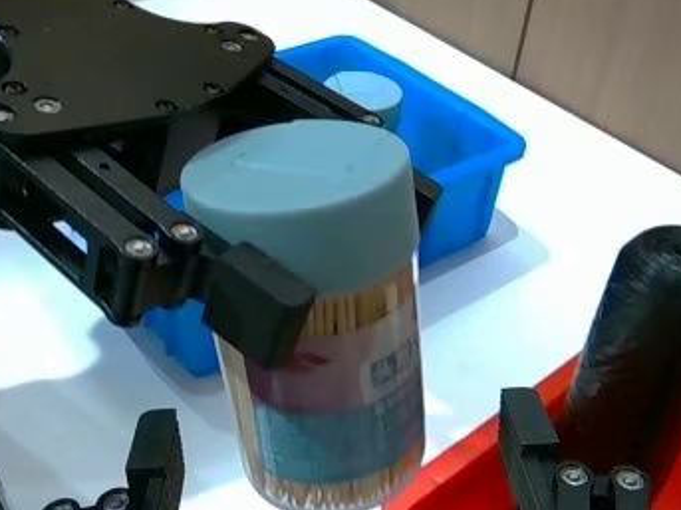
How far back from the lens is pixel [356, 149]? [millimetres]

~166 millimetres

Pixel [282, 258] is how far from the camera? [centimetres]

~15.1 centimetres

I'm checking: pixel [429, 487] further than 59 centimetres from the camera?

no

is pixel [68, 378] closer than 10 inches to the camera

no

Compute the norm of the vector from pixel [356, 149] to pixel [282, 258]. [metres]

~0.031 metres

